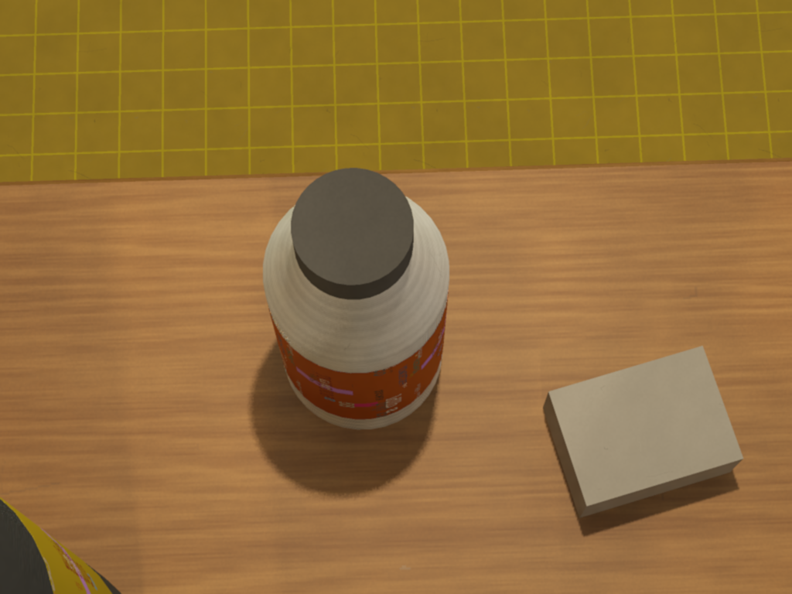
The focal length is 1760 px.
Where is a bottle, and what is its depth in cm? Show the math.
Position in the image: (358, 298)
Endpoints: (266, 298), (447, 298)
Size in pixels = 447 − 266 = 181 px
Actual size ≈ 4.7 cm
Depth = focal length × actual size / size in pixels = 1760 × 4.7 / 181 = 45.7 cm
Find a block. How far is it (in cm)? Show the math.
Position in the image: (641, 431)
Endpoints: (559, 456), (724, 406)
Size in pixels = √((724 − 559)² + (456 − 406)²) = 172 px
Actual size ≈ 5.1 cm
Depth = focal length × actual size / size in pixels = 1760 × 5.1 / 172 = 52.2 cm
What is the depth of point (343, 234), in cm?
42.8
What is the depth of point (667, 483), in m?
0.516
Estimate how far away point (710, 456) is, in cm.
51.6
